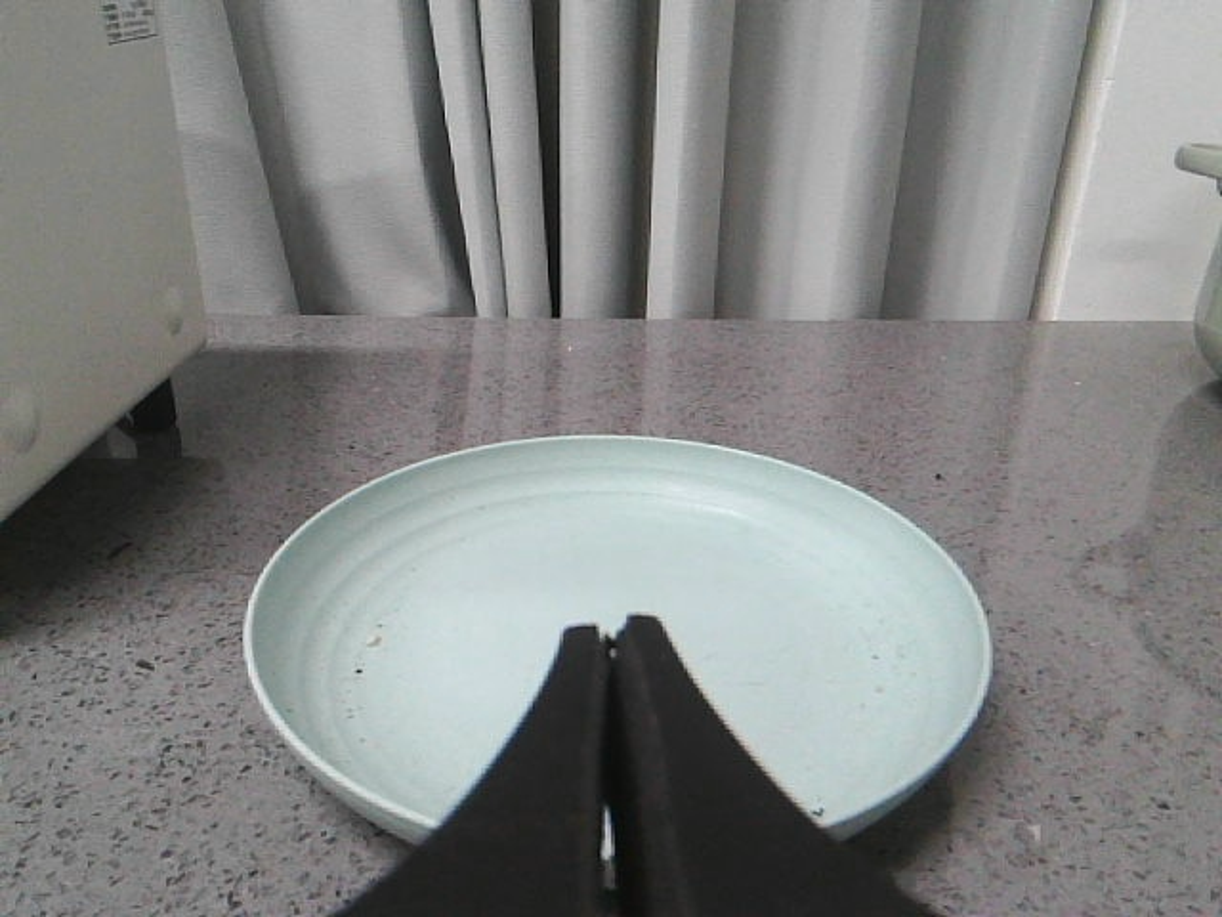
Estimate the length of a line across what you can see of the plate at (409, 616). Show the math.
Real size ~ 19.2 cm
Edge pixels: (245, 642), (987, 632)
Apparent size = sqrt((987 - 245)**2 + (642 - 632)**2) = 742 px
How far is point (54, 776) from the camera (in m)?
0.231
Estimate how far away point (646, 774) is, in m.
0.080
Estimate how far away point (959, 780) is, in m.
0.238
